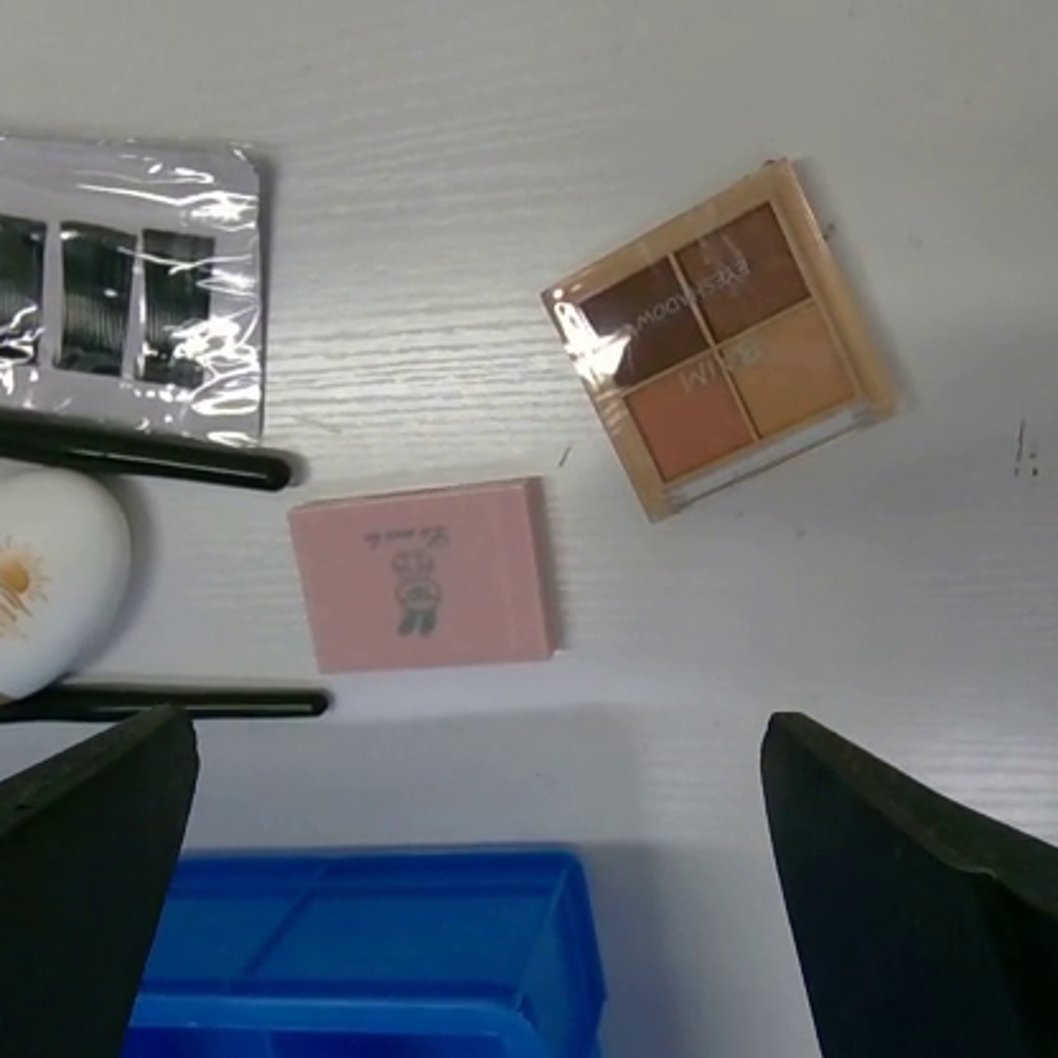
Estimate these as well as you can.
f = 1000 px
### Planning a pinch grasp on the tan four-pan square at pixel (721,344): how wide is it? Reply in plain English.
0.069 m

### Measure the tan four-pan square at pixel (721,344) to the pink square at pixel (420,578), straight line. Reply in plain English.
Just about 0.105 m.

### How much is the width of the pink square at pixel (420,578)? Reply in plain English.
I'd say 0.051 m.

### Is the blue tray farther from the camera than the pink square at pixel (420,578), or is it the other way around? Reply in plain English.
I think the pink square.

